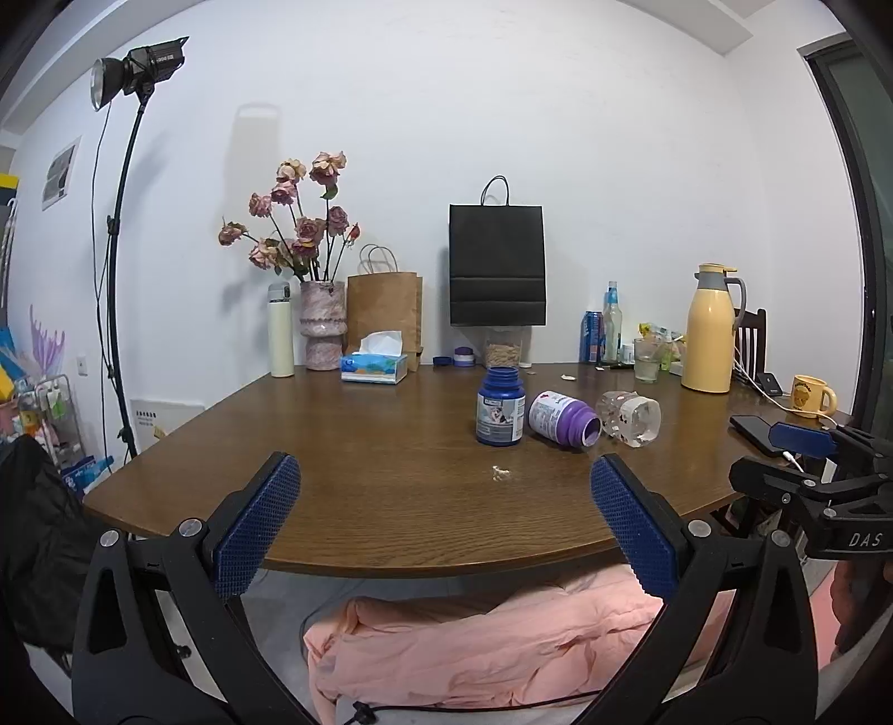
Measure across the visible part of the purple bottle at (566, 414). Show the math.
Real size ≈ 6.1 cm
Opposite edges: (557, 442), (572, 397)
Size in the image = sqrt((572 - 557)^2 + (442 - 397)^2) = 47 px
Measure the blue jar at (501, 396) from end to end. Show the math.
Real size ≈ 10.2 cm
Opposite edges: (498, 445), (503, 367)
Size in the image = sqrt((503 - 498)^2 + (445 - 367)^2) = 78 px
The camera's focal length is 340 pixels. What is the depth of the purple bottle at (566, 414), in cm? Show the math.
Distance from the camera = focal length * real size / size in the image = 340 * 6.1 / 47 = 44.1 cm
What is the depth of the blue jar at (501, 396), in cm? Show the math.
Distance from the camera = focal length * real size / size in the image = 340 * 10.2 / 78 = 44.5 cm
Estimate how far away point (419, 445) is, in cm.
43.6
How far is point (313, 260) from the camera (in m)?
0.791
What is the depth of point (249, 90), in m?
0.791
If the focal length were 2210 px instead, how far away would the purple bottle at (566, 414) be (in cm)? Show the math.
Distance from the camera = focal length * real size / size in the image = 2210 * 6.1 / 47 = 286.8 cm
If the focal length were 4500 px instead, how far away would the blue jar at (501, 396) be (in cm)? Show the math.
Distance from the camera = focal length * real size / size in the image = 4500 * 10.2 / 78 = 588.5 cm
